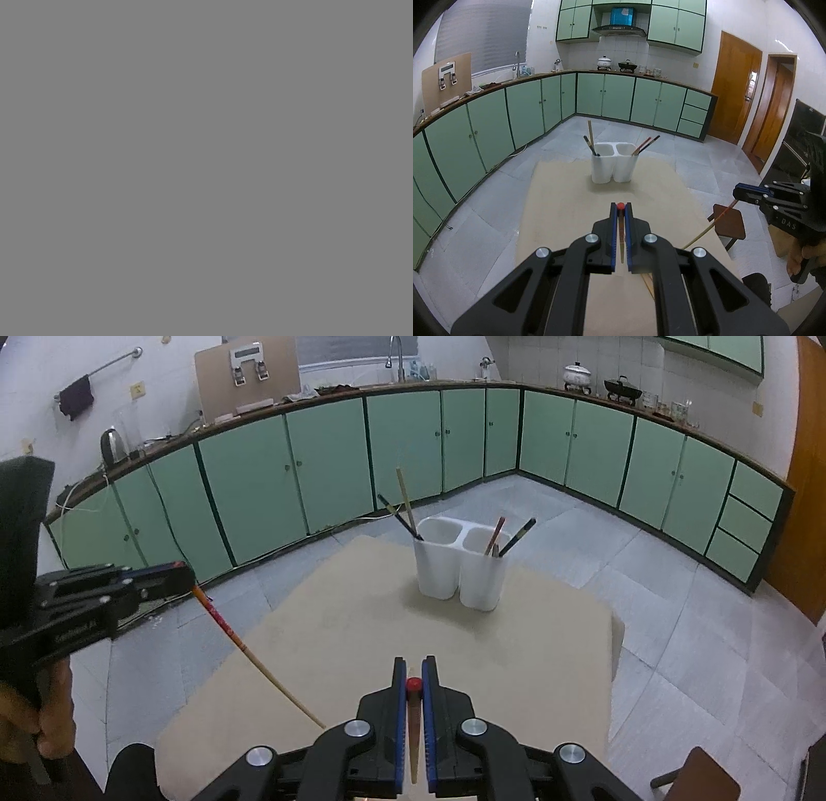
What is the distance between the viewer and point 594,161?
0.480m

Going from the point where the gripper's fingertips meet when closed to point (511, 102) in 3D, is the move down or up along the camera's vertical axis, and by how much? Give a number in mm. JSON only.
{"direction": "up", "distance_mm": 685}

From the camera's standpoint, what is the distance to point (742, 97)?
6.509 ft

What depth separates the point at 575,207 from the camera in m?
0.447

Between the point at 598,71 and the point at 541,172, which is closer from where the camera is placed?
the point at 541,172

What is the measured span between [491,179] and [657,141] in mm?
1974

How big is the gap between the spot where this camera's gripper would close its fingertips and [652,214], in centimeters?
35.8

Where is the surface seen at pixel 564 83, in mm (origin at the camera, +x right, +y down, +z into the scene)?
(-790, -1215, 1917)

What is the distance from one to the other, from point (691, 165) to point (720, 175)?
1.284 ft

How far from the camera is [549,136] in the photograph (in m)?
1.844

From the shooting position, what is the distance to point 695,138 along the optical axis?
7.283 ft

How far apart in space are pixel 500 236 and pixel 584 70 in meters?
2.384

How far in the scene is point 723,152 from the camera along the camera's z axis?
6.939ft

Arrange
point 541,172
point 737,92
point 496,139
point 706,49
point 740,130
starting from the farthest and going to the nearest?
point 740,130, point 737,92, point 706,49, point 496,139, point 541,172

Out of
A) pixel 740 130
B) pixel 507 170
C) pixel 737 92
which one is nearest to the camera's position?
pixel 507 170

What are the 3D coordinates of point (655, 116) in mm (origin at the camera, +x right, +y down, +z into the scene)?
(526, -790, 2216)

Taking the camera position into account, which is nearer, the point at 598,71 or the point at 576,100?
the point at 598,71

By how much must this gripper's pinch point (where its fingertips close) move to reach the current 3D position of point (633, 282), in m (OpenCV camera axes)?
(0.029, 0.219, 0.163)

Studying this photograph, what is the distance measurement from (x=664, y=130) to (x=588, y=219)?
2160 millimetres

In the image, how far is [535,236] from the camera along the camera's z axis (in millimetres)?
349

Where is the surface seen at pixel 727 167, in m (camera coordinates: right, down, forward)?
(1.411, -0.032, 1.763)

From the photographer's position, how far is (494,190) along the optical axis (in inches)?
40.86

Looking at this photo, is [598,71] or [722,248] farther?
[598,71]

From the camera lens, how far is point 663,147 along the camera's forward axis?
1.921 meters

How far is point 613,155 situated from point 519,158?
1.398 metres

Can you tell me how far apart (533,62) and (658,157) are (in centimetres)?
226.2

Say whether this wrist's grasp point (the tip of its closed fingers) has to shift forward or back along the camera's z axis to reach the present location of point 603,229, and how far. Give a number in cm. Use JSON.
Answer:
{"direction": "back", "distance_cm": 4.0}
